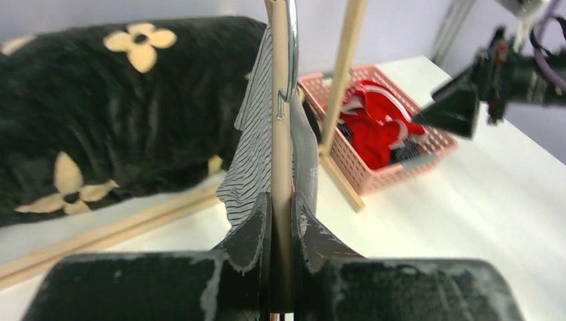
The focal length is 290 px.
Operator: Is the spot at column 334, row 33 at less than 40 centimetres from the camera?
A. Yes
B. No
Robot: B
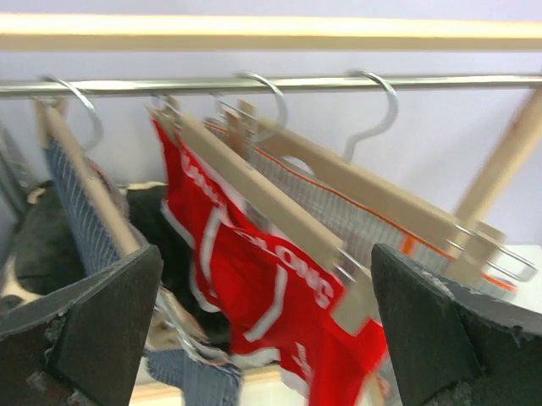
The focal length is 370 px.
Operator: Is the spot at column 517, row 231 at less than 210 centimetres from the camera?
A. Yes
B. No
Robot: A
